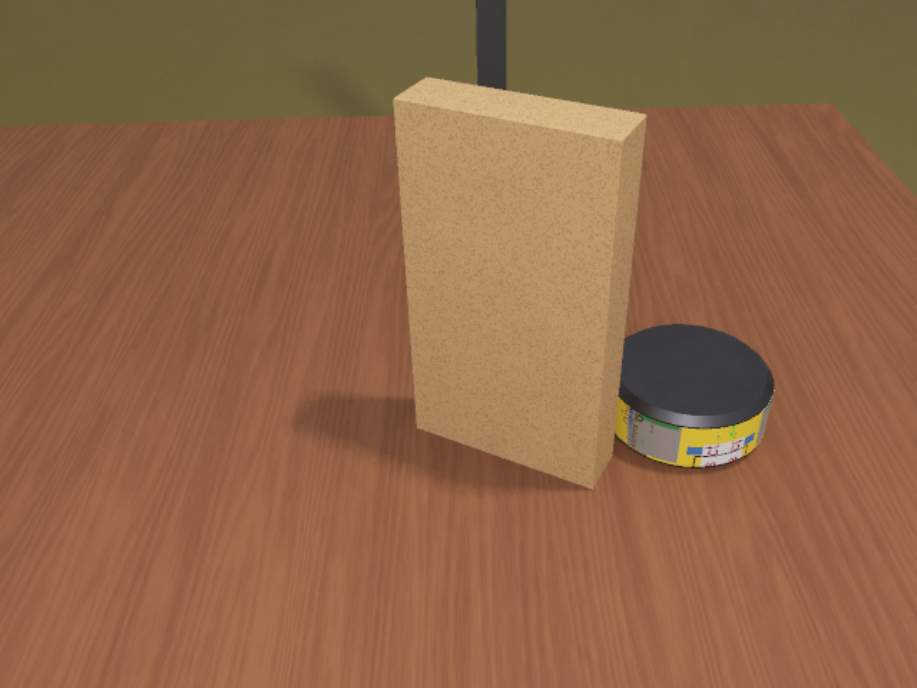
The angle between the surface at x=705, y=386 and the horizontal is 0°.
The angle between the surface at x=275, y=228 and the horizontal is 0°.
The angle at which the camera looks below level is 36°.
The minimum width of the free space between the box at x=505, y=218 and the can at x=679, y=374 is 0.008 m.
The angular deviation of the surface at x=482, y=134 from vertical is 0°.
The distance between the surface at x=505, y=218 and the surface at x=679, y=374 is 0.140 m.
